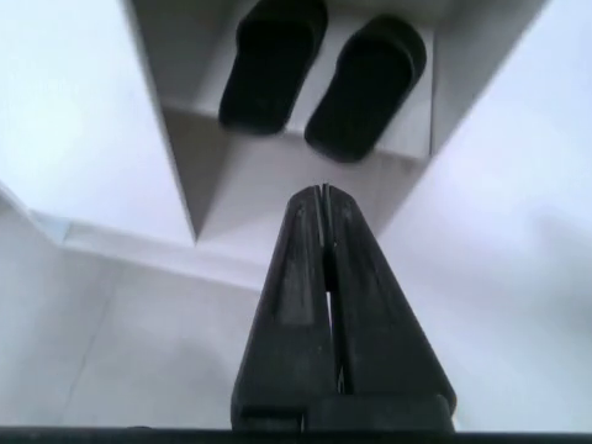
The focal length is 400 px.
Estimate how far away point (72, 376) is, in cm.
73.8
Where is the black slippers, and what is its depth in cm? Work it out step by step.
Position in the image: (269, 62)
Endpoints: (236, 55), (308, 72)
Size in the image = sqrt((308 - 236)^2 + (72 - 55)^2) = 74 px
True size: about 9.3 cm
Depth = focal length * true size / size in the image = 400 * 9.3 / 74 = 50.3 cm
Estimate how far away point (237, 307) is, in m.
0.811
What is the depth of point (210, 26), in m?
0.540
